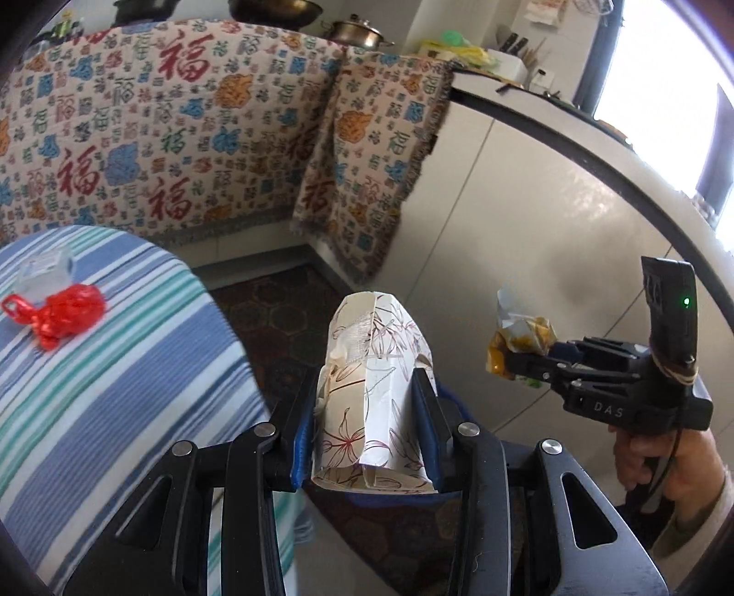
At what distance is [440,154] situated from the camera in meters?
0.521

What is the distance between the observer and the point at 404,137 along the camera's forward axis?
1.736ft

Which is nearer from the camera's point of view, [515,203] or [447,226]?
[515,203]

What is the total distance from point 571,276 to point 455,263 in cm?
24.9

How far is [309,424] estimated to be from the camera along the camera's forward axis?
0.289 ft

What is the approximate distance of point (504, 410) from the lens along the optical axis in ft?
1.834

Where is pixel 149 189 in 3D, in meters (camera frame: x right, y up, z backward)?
(-0.491, 0.261, -0.465)

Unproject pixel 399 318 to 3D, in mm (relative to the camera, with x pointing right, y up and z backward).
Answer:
(16, -7, -129)

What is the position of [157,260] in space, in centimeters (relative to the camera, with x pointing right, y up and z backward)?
(-23.9, 5.0, -26.0)

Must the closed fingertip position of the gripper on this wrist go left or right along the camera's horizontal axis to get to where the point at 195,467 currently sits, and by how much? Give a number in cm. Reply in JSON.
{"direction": "left", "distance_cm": 4.7}

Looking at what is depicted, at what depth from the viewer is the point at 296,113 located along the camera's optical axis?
1.898ft

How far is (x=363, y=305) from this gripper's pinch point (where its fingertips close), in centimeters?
3.4

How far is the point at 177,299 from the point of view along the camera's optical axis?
23.3cm

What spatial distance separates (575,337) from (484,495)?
509 millimetres

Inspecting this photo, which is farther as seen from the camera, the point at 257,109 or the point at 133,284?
the point at 257,109

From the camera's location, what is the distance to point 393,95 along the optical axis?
507 millimetres

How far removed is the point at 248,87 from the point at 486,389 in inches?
34.67

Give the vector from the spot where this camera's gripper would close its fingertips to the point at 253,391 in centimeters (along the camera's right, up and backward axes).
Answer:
(-8.5, -3.3, -6.7)

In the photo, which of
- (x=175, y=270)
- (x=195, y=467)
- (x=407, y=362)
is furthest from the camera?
(x=175, y=270)

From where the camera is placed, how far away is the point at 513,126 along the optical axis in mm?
383

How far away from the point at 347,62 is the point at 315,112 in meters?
0.165

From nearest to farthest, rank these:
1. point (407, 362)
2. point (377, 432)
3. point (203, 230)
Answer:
1. point (377, 432)
2. point (407, 362)
3. point (203, 230)

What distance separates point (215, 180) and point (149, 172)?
17.6 cm

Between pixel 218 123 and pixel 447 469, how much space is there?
0.706 m

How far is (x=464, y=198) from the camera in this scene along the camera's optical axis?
515 millimetres

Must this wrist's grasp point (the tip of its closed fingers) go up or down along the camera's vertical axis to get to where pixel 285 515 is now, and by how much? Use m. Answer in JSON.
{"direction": "down", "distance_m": 0.107}

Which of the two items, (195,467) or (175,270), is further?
(175,270)
